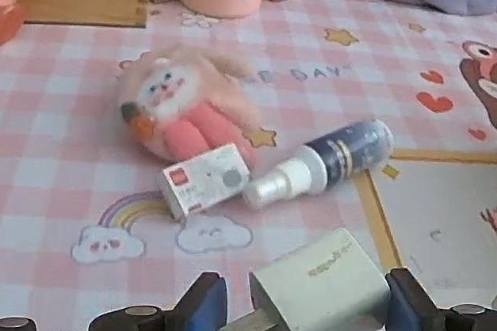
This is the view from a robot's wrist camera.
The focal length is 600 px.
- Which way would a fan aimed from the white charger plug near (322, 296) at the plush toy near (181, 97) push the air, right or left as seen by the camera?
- left
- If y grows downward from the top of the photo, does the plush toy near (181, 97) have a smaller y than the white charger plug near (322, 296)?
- yes
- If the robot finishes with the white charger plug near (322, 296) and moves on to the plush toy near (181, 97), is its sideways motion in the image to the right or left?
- left
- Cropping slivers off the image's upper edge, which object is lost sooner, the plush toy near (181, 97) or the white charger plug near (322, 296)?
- the plush toy
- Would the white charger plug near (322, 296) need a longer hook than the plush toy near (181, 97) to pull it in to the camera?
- no
